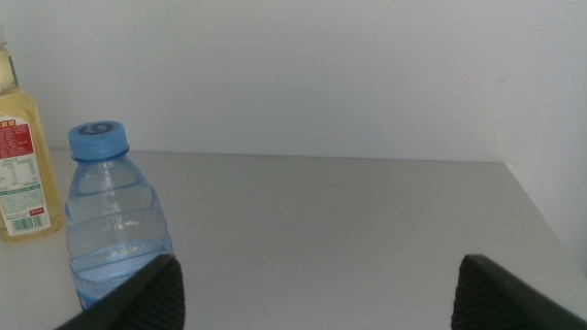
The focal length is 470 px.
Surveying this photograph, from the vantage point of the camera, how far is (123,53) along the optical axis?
2.029ft

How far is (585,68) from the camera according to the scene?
582 millimetres

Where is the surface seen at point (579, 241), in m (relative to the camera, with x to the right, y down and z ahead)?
(0.417, 0.112, 0.687)

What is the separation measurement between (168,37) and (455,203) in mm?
412

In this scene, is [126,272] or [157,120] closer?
[126,272]

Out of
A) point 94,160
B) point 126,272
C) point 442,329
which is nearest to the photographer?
point 94,160

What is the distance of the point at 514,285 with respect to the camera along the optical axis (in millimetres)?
97

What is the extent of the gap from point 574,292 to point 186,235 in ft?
1.161

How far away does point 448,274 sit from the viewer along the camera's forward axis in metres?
0.415

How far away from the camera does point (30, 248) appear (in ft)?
1.500

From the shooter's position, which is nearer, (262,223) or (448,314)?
(448,314)

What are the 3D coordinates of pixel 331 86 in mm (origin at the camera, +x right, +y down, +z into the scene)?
(51, -105, 617)

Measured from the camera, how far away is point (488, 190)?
1.873 ft

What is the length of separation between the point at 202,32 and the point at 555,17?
43.1 cm

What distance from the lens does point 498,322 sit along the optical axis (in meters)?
0.096

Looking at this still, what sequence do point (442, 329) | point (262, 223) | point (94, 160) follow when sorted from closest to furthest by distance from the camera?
1. point (94, 160)
2. point (442, 329)
3. point (262, 223)

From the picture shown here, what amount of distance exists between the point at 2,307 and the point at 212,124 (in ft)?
1.142

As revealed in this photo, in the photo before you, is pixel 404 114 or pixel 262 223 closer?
pixel 262 223

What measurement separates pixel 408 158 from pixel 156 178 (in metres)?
0.342

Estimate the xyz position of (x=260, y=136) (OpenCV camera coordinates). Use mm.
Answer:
(-47, -40, 655)

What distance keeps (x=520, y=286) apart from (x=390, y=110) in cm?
54.3

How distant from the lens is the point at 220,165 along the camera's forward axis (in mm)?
642

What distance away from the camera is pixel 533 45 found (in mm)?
576
